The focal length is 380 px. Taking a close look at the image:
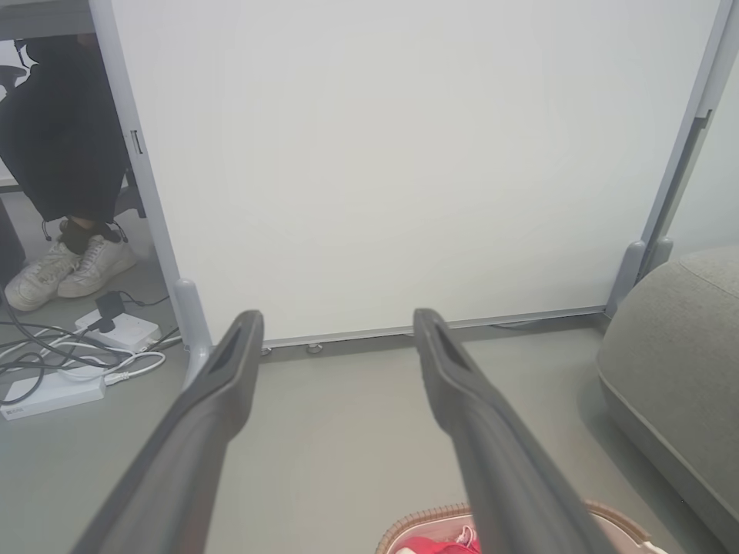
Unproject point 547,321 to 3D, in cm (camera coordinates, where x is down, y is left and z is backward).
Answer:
(11.7, -46.5, -99.9)

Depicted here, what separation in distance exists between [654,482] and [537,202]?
0.518 m

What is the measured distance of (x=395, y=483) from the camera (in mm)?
592

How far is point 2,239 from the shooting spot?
1178mm

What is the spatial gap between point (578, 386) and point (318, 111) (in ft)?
2.421

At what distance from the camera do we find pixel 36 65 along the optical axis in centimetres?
98.5

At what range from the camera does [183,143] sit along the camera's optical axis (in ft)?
1.883

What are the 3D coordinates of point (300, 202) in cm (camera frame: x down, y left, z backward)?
(-13.0, 12.0, -65.6)

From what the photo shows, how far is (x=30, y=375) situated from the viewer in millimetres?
762

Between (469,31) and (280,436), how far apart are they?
742 millimetres

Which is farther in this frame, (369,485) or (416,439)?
(416,439)

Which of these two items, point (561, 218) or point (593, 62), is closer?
point (593, 62)

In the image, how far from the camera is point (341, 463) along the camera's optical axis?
621mm

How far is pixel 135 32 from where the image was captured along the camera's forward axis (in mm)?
495

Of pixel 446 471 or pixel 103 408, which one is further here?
pixel 103 408

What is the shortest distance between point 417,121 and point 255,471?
2.116ft

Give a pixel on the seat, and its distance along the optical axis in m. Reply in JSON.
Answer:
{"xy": [737, 370], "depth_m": 0.434}

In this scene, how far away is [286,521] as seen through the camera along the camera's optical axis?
0.533 m
